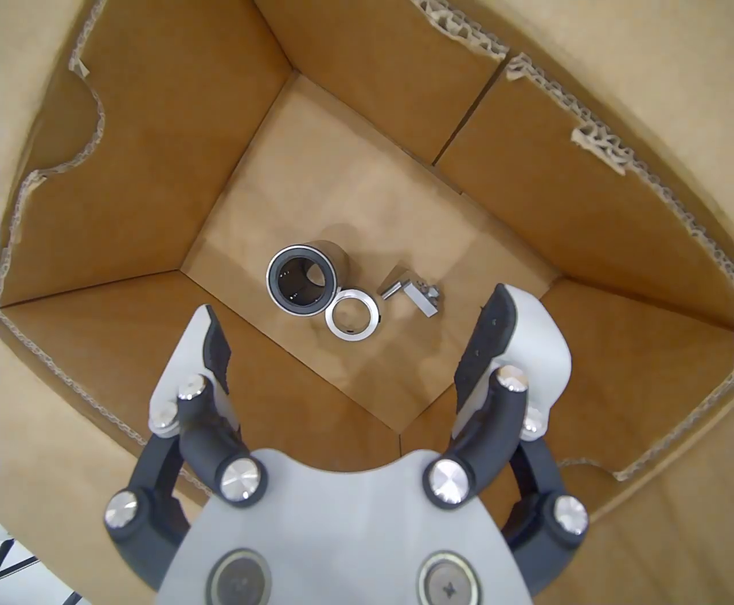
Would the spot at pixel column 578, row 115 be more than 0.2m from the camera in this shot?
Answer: nope
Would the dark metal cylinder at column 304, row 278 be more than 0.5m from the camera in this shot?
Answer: nope
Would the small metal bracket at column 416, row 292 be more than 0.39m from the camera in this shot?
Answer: nope
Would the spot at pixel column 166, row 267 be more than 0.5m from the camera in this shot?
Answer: nope
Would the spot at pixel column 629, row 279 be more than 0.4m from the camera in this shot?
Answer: nope
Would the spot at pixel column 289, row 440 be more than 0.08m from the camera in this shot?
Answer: yep
